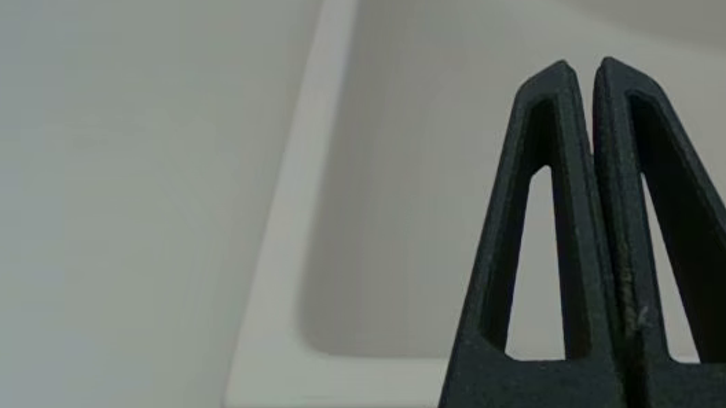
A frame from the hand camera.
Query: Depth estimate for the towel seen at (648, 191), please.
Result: Not visible
Query: Any basin in view? (Y/N)
Result: Y
